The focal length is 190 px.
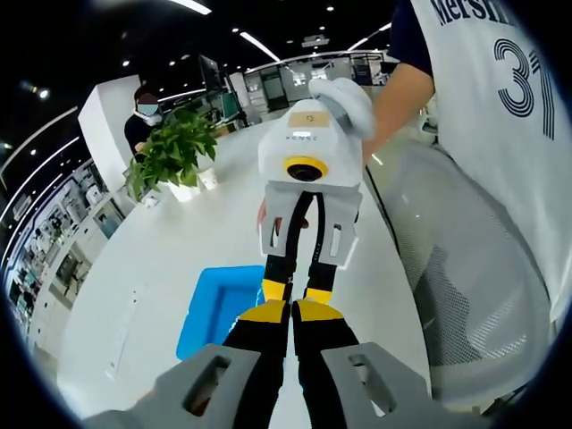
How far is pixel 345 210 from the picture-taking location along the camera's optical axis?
15.1 centimetres

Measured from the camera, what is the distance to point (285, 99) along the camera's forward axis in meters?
4.934

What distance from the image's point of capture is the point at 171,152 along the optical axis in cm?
47.9

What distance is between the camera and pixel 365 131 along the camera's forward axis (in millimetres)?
114

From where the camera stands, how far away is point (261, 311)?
9.2cm

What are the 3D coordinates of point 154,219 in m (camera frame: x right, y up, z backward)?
(-0.558, -0.015, -0.637)

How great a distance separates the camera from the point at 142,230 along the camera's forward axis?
59.6 cm

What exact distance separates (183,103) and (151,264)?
17.879 ft

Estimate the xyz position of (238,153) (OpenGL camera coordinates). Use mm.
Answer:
(-279, 342, -970)

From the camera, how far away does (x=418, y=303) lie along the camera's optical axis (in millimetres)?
218

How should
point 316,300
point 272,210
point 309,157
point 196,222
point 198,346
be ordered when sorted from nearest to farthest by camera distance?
point 309,157, point 316,300, point 272,210, point 198,346, point 196,222

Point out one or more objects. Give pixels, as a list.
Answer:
- grey mesh chair (465, 296)

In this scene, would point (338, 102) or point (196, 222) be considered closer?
point (338, 102)

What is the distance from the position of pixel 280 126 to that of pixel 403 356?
0.286 m

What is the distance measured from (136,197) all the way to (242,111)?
59.42 inches

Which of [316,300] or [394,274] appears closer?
[316,300]

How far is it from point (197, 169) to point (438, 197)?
2.213 ft

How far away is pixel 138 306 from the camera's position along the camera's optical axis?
12.15 inches
